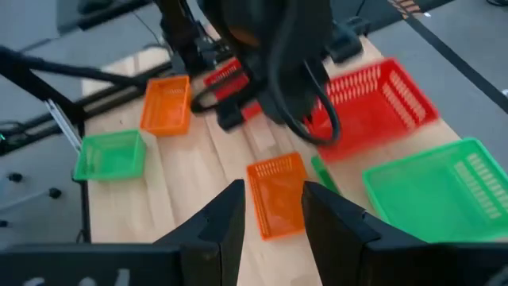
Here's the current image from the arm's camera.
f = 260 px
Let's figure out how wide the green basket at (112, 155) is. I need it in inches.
6 in
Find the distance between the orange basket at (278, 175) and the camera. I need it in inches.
22 in
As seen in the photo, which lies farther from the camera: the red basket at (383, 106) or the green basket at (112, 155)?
the green basket
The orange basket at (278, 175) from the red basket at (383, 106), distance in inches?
10 in
